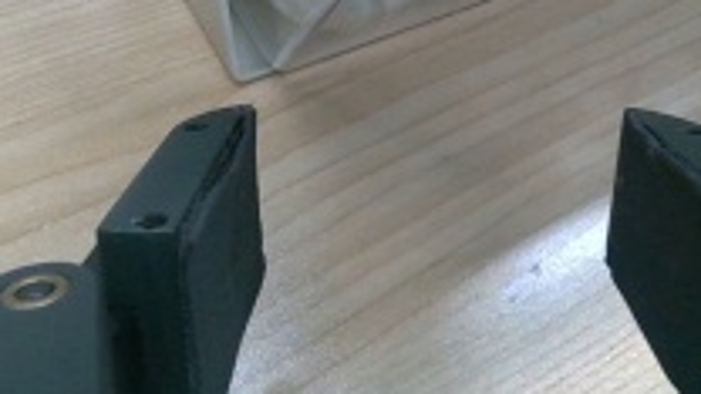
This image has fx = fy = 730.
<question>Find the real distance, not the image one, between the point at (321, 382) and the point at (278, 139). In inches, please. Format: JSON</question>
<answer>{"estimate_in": 2.3}</answer>
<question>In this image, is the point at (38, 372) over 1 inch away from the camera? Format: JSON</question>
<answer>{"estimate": true}</answer>
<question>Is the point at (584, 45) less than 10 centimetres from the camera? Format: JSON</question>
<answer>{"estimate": false}</answer>
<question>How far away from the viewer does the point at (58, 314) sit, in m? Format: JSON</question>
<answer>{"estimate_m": 0.072}</answer>
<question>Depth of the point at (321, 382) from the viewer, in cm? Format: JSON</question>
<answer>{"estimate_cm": 14.8}</answer>
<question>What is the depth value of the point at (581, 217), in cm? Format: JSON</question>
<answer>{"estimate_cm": 17.1}</answer>
